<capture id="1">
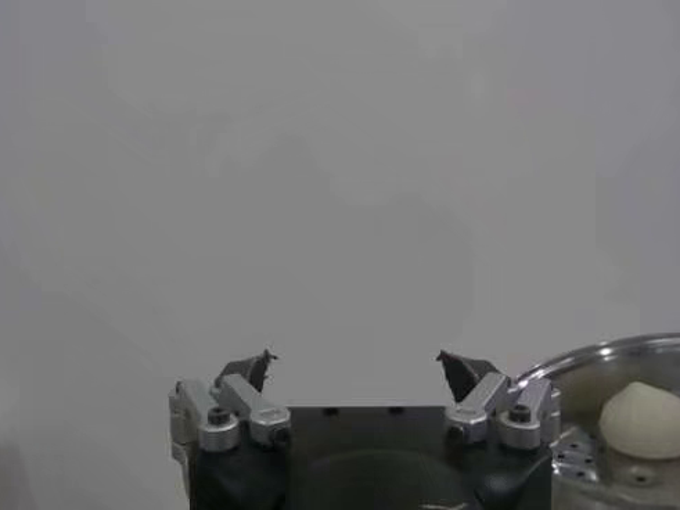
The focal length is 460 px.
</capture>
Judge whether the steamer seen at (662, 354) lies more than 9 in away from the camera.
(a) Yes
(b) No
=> (a)
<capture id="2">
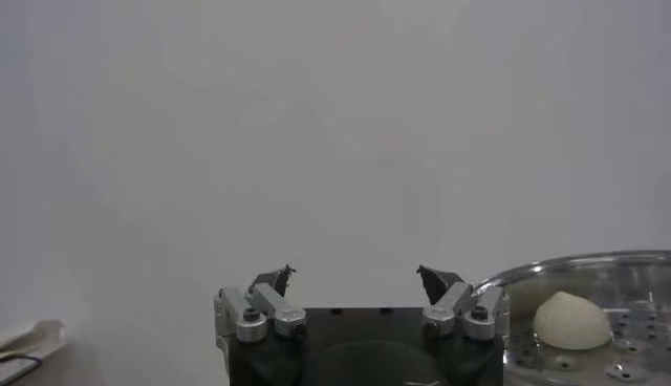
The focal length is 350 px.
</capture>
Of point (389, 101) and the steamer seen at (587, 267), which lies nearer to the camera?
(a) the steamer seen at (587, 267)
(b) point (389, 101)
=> (a)
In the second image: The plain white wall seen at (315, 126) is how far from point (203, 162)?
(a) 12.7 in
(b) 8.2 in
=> (b)
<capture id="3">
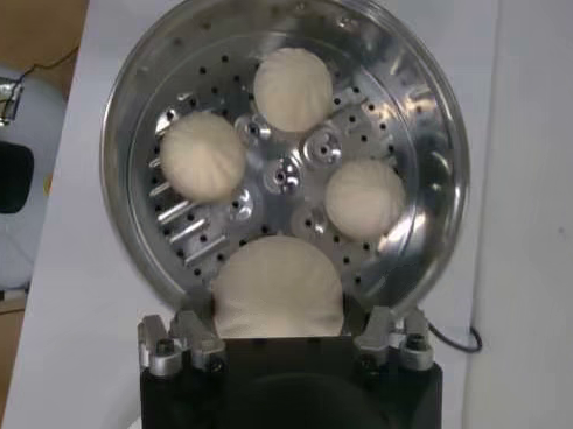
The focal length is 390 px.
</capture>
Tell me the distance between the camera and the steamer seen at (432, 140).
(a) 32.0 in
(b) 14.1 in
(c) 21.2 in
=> (b)
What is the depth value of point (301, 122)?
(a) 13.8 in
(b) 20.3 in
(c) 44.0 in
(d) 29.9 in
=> (a)
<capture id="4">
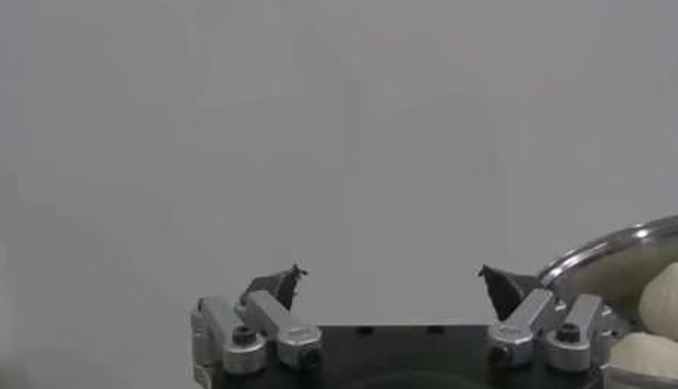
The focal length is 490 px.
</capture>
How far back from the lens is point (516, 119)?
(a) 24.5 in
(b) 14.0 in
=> (a)
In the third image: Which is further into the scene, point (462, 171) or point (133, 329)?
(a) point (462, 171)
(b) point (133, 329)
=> (b)
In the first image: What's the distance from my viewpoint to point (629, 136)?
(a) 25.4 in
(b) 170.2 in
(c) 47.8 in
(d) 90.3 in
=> (a)
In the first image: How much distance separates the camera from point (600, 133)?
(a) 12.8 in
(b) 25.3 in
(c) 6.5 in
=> (b)
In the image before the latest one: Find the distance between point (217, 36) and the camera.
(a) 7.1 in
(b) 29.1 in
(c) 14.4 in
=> (c)
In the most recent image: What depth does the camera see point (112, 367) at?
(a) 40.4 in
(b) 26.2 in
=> (b)
